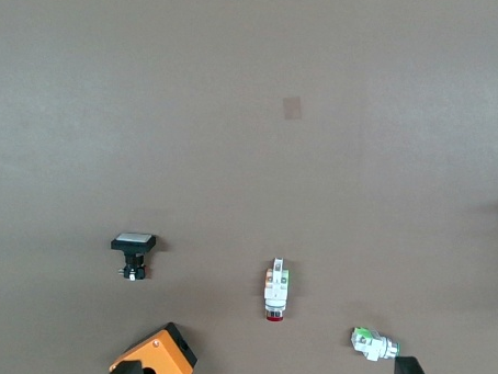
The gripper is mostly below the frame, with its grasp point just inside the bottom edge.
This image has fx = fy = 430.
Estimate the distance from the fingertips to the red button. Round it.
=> 16 inches
